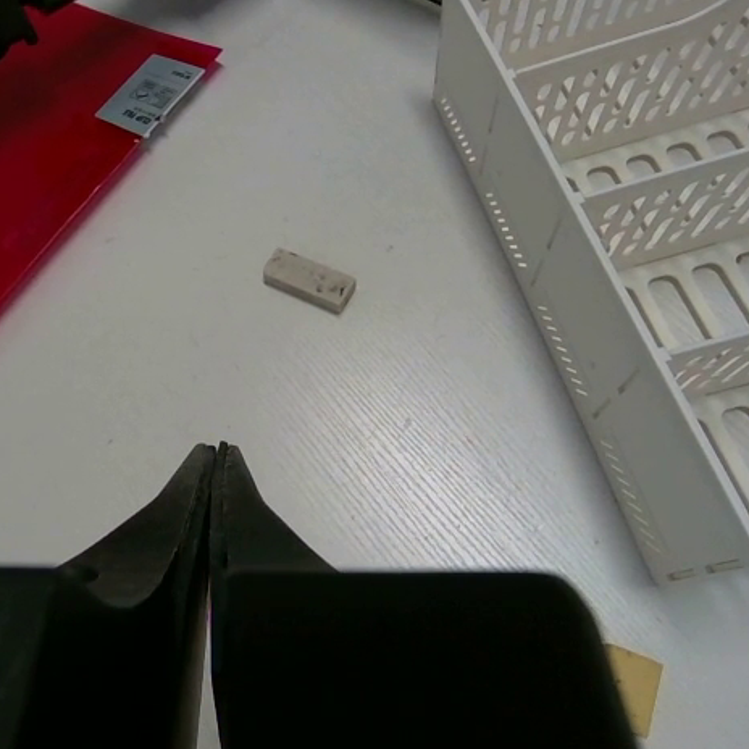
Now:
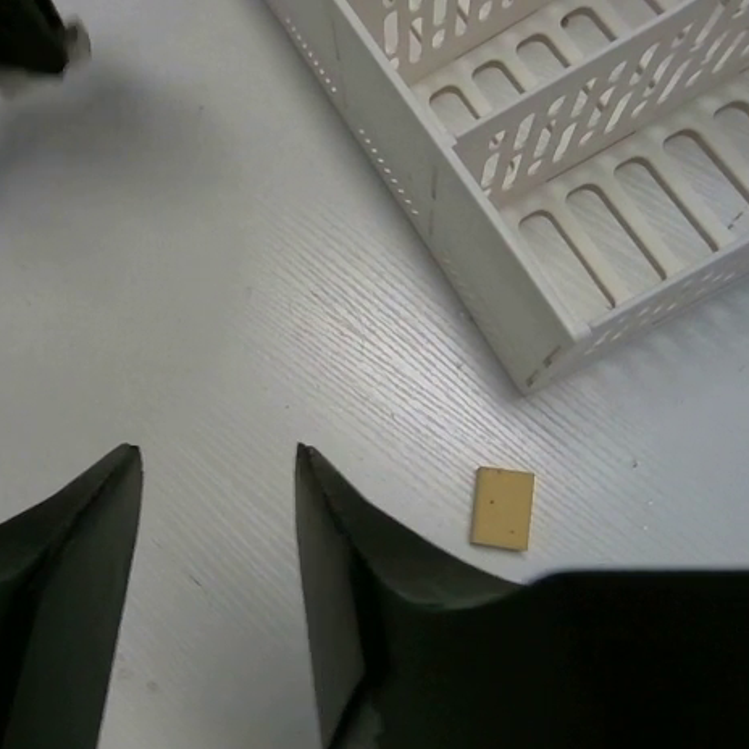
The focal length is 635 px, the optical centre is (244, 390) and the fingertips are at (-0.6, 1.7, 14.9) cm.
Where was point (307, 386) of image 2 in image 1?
[448, 523]
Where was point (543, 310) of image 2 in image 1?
[730, 526]
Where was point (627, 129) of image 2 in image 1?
out of view
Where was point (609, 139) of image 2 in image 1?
out of view
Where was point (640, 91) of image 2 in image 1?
out of view
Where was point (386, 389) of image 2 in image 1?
[524, 545]
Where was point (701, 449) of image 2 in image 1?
out of view
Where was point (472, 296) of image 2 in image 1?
[626, 482]
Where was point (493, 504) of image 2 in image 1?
[620, 683]
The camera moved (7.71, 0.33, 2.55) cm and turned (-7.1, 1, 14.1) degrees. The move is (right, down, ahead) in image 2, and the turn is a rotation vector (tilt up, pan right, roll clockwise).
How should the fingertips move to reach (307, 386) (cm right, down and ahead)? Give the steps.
Same point in image 1: (448, 523)
Lens distortion: small
Corrected for the turn = (448, 523) rotated by (7.1, -1, -14.1) degrees = (450, 392)
Parallax in x = 450 - 307 = 143 px
Pixels from centre = 450 - 244 = 206 px
Depth = (focal length × move right - pixels from centre × move ahead) / parallax = (635 × 7.71 - 206 × 2.55) / 143 = (4895.85 - 525.3) / 143 = 4370.55 / 143 = 30.6 cm
Right of the camera = (x - centre x) × depth / focal length = (307 - 244) × 30.6 / 635 = 3.0 cm
Down from the camera = (y - centre y) × depth / focal length = (386 - 390) × 30.6 / 635 = -0.2 cm
Offset = (right, down, depth) - fingertips = (3.0, -0.2, 30.6) - (-0.6, 1.7, 14.9) = (3.6, -1.9, 15.7) cm
Would the fingertips close on that exact spot? no
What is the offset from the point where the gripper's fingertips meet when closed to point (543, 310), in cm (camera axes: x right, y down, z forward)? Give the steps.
Same point in image 1: (730, 526)
Lens distortion: small
Corrected for the turn = (730, 526) rotated by (7.1, -1, -14.1) degrees = (718, 327)
Parallax in x = 718 - 543 = 175 px
Pixels from centre = 718 - 244 = 474 px
Depth = (focal length × move right - pixels from centre × move ahead) / parallax = (635 × 7.71 - 474 × 2.55) / 175 = (4895.85 - 1208.7) / 175 = 3687.15 / 175 = 21.1 cm
Right of the camera = (x - centre x) × depth / focal length = (543 - 244) × 21.1 / 635 = 9.9 cm
Down from the camera = (y - centre y) × depth / focal length = (310 - 390) × 21.1 / 635 = -2.7 cm
Offset = (right, down, depth) - fingertips = (9.9, -2.7, 21.1) - (-0.6, 1.7, 14.9) = (10.5, -4.4, 6.2) cm
Would the fingertips close on that exact spot? no
